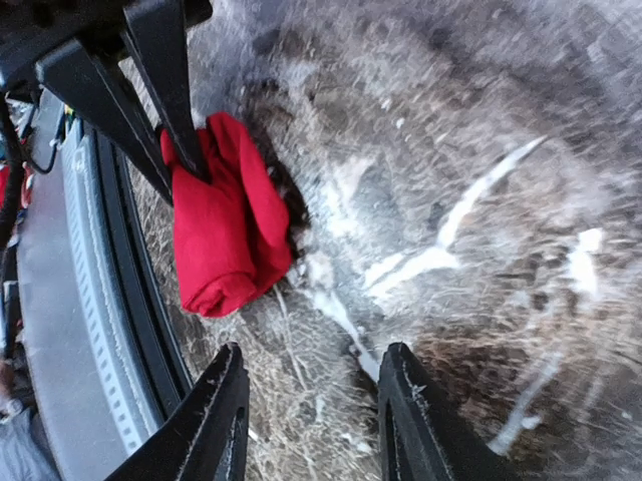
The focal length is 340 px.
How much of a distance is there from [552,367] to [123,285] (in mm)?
233

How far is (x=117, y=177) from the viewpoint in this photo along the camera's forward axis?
0.226m

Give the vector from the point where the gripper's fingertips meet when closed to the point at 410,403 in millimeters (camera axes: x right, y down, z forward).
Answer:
(17, -1, -25)

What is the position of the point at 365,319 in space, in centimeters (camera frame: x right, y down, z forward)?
(1.8, 2.5, 10.9)

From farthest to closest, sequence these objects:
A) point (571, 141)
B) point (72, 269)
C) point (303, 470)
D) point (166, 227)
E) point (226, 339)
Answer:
point (72, 269), point (166, 227), point (226, 339), point (303, 470), point (571, 141)

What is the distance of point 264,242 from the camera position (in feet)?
0.401

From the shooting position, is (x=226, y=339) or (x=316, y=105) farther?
(x=226, y=339)

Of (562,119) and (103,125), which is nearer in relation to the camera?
(562,119)

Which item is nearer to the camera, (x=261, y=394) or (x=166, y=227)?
(x=261, y=394)

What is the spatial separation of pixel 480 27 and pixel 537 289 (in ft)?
0.277

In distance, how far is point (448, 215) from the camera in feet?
0.314

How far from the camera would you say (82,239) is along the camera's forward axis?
253 millimetres

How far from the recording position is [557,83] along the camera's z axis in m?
0.076

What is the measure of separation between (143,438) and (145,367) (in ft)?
0.180

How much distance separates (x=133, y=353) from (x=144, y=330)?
0.97 inches

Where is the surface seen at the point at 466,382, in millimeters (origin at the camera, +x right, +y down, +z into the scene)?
(46, 42, 89)

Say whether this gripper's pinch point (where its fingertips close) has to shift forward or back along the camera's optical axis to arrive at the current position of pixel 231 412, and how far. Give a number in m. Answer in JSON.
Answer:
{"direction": "back", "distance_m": 0.017}

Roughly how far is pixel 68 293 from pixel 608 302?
0.379 m

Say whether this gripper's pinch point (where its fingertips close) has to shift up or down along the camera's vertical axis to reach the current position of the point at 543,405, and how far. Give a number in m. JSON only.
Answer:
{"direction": "down", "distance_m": 0.017}

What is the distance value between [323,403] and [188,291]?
0.064m

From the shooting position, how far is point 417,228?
10.1 cm

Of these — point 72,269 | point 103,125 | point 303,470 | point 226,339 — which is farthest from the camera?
point 72,269

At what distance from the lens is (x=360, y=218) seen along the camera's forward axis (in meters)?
0.112

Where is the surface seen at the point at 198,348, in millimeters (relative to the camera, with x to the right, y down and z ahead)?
(-56, 53, 158)

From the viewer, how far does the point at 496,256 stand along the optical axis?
3.43 inches

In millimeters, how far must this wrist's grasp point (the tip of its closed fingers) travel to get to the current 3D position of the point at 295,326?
45

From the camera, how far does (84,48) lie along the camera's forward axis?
8.0cm
